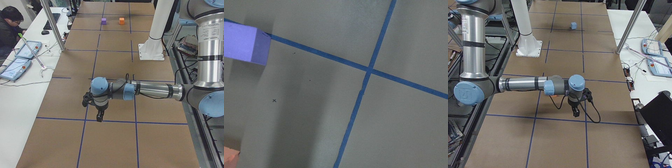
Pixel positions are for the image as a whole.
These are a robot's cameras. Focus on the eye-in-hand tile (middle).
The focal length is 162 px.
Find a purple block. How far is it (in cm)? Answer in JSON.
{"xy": [245, 44], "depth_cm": 27.3}
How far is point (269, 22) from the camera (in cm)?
33.2
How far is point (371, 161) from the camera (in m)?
0.334
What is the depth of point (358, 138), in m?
0.334
